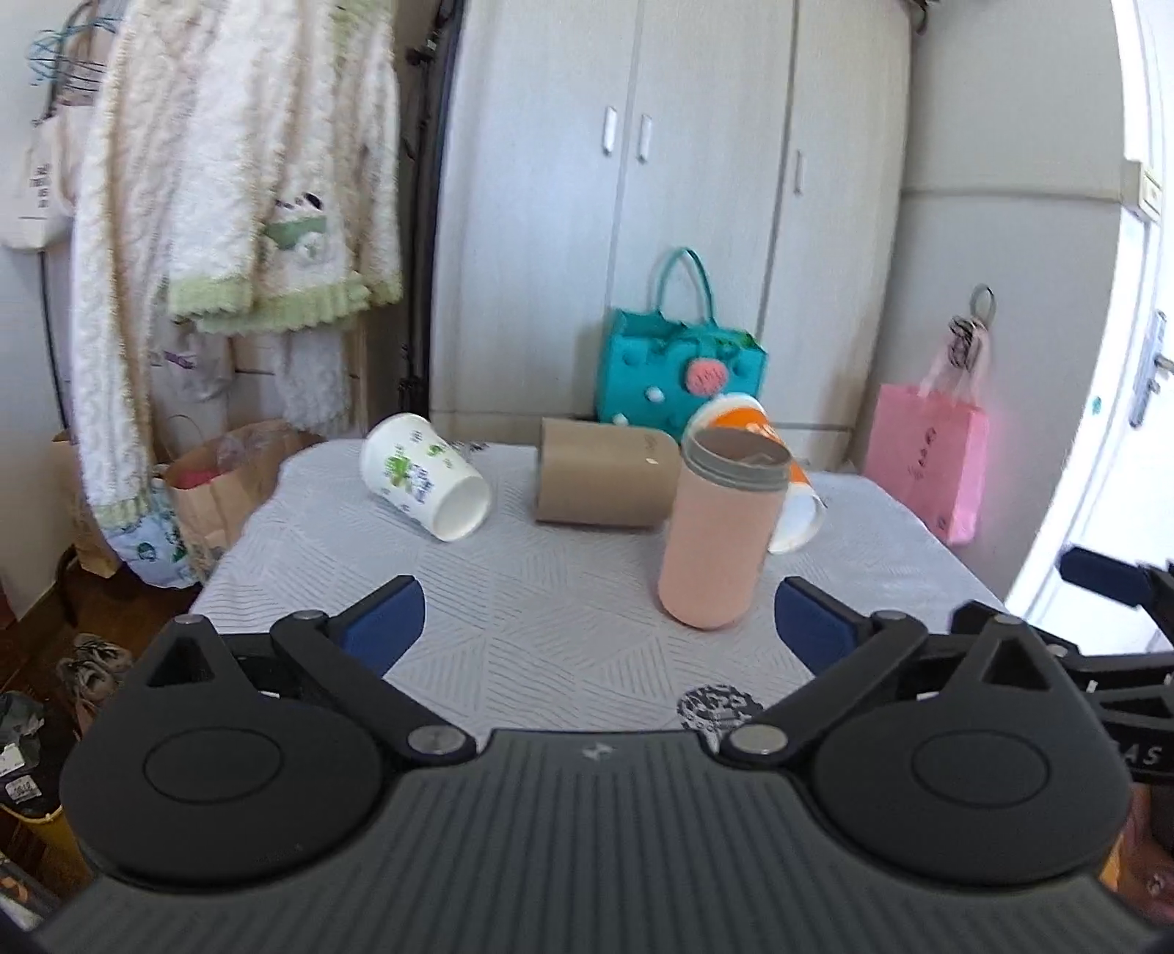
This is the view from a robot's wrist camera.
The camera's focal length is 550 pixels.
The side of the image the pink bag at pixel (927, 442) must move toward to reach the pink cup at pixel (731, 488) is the left.
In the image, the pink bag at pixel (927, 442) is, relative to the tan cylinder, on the right.
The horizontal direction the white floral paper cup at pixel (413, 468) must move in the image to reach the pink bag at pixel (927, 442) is right.
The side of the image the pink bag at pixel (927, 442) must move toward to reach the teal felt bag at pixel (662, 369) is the left.
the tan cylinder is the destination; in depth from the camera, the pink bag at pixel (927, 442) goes closer
